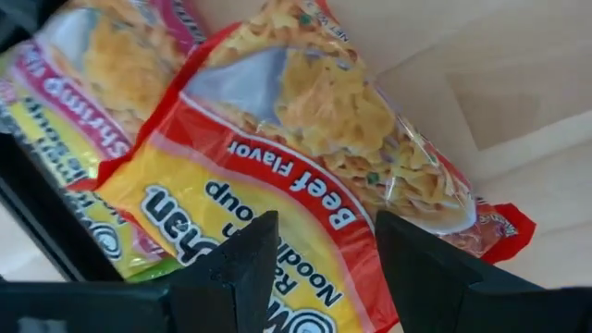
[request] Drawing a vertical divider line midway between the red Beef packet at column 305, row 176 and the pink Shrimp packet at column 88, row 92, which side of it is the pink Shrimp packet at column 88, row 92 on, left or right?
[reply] Left
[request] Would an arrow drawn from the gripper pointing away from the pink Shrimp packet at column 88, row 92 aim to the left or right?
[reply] Right
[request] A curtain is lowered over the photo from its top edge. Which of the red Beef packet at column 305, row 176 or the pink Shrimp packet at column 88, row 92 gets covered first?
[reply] The pink Shrimp packet
